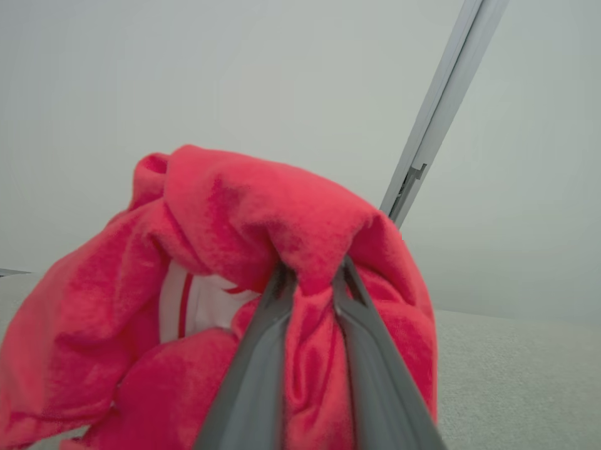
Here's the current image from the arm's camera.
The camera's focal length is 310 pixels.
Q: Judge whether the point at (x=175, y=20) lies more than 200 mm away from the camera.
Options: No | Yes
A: Yes
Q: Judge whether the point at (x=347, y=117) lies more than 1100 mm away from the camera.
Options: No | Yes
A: No
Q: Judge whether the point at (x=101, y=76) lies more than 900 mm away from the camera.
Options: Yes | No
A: No
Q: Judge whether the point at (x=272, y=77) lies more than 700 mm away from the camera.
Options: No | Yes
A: No
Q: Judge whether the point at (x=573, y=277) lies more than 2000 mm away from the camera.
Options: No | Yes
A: No
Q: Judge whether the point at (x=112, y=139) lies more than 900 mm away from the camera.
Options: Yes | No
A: No
